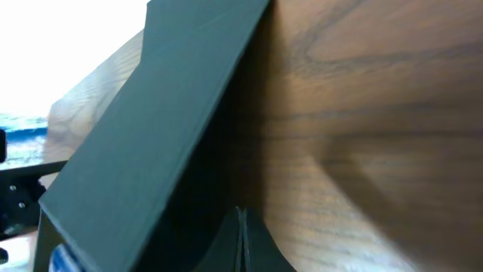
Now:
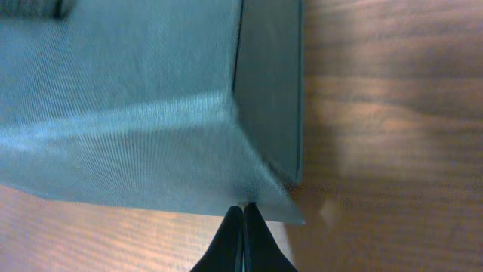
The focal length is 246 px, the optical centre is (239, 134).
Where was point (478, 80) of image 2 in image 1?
out of view
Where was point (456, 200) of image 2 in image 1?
out of view
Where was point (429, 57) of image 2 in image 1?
out of view
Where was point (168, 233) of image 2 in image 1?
out of view
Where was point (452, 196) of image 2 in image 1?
out of view
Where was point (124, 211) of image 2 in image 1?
out of view
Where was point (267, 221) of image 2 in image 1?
out of view
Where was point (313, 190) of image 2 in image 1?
out of view
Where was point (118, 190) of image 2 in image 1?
out of view
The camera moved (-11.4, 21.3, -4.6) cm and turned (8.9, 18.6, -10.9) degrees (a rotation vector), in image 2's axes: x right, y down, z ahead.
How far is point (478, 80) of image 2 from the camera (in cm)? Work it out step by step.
In image 1: out of view, so can't triangulate
Depth by eye: about 11.0 cm
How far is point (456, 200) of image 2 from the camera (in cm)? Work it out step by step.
In image 1: out of view, so can't triangulate
Depth by eye: about 9.9 cm
